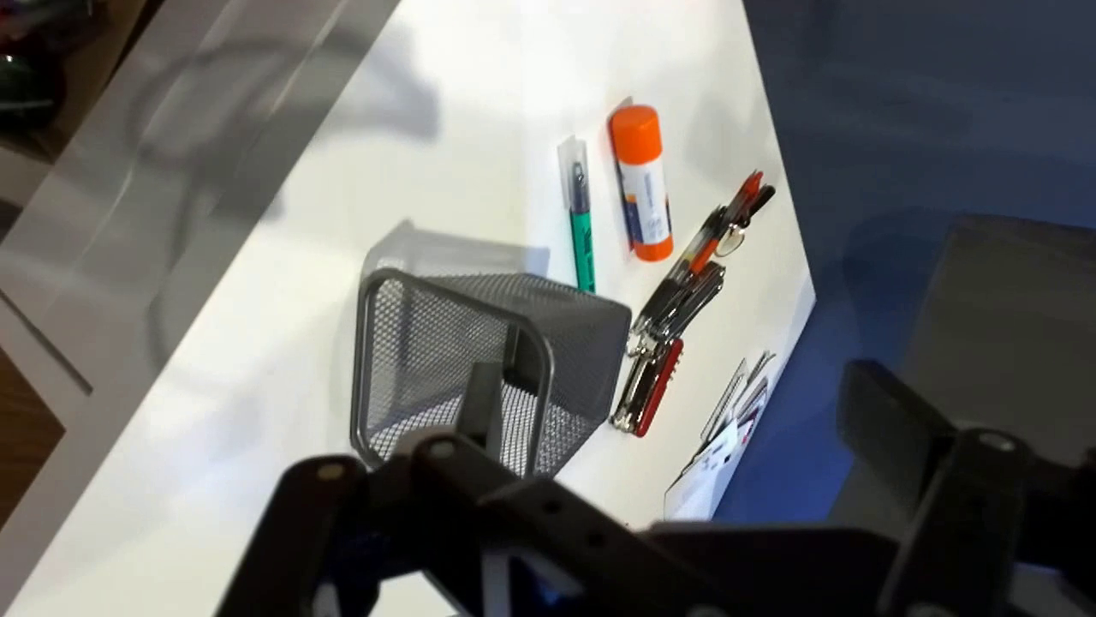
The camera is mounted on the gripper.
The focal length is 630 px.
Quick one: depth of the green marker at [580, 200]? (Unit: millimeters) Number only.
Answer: 363
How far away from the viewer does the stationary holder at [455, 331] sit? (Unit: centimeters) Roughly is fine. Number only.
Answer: 32
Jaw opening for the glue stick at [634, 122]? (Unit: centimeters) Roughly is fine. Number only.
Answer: 3
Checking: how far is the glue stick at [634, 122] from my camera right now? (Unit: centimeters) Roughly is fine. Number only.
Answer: 36
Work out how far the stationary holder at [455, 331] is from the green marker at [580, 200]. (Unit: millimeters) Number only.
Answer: 107
